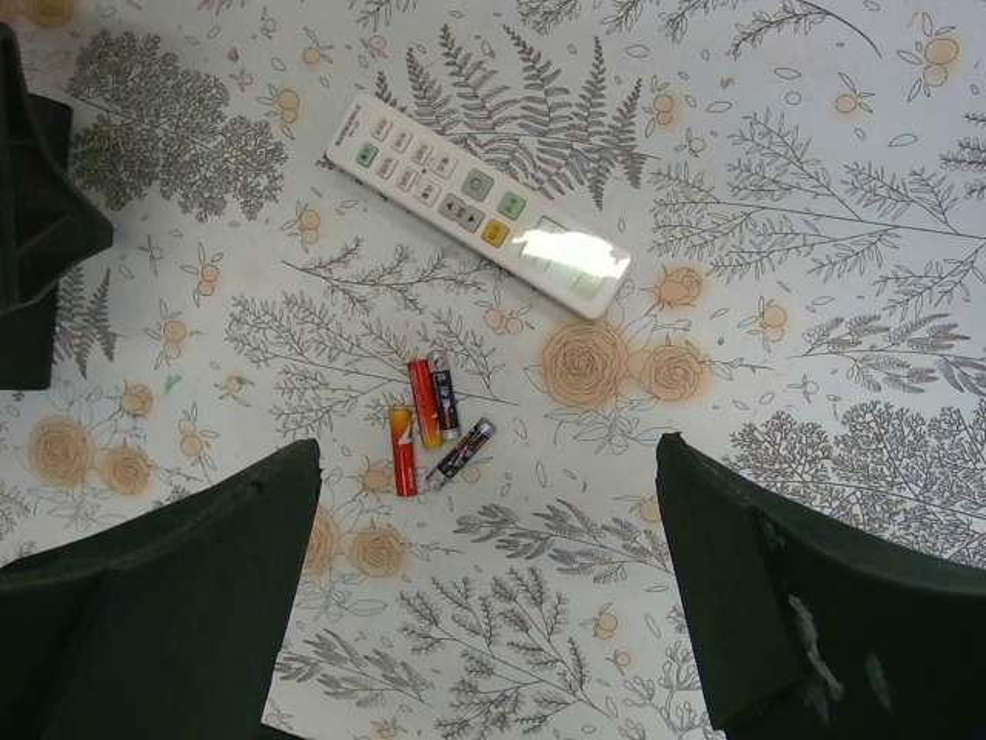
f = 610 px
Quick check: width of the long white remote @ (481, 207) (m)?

0.03 metres.

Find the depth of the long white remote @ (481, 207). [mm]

270 millimetres.

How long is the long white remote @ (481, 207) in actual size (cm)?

15 centimetres.

